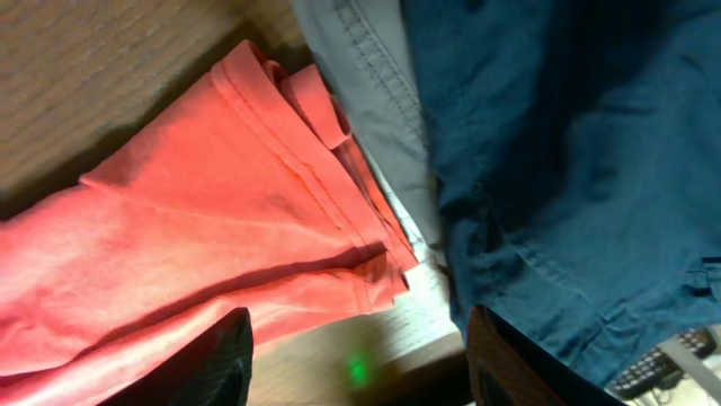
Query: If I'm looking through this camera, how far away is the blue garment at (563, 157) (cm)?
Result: 14.1
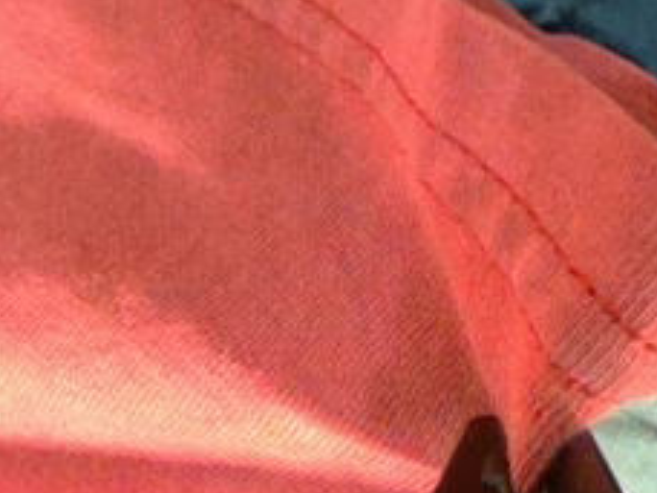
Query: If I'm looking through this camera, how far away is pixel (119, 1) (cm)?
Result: 15.0
